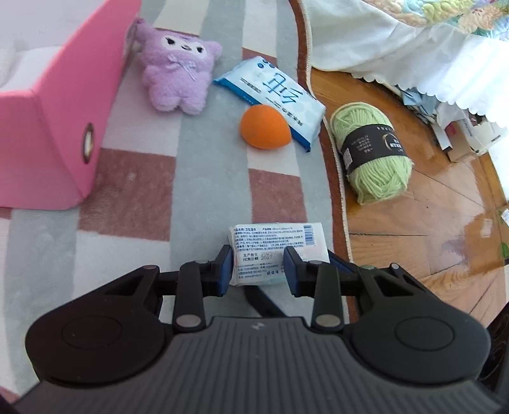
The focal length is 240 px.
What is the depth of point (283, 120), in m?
0.21
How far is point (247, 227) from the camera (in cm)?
15.6
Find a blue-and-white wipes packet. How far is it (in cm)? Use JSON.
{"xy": [277, 92], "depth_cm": 24.4}
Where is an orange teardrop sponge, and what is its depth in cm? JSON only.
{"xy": [266, 127], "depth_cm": 20.2}
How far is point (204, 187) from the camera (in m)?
0.18
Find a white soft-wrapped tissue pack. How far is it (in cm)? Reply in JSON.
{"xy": [278, 247], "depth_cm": 15.8}
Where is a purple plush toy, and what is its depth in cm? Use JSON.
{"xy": [178, 80], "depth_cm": 17.5}
